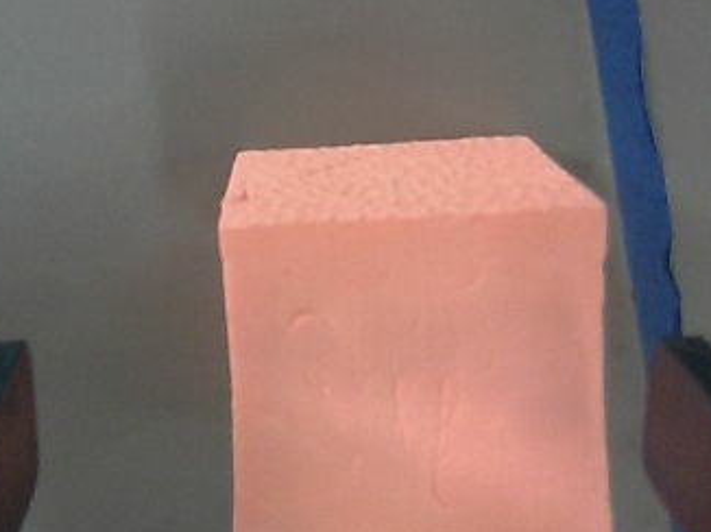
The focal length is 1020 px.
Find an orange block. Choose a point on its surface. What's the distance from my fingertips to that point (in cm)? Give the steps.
Where the fingertips would meet: at (337, 366), depth: about 15.9 cm
Orange block: at (415, 373), depth: about 15.6 cm
Ahead = object depth - fingertip depth = 15.6 - 15.9 = -0.3 cm
Right of the fingertips: about 1.2 cm
Down from the fingertips: about 0.0 cm
Total distance = sqrt(ahead^2 + right^2 + down^2) = sqrt((-0.3)^2 + 1.2^2 + 0.0^2) = 1.2 cm
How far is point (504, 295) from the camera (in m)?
0.15
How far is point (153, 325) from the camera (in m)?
0.22
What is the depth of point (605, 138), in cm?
20.9
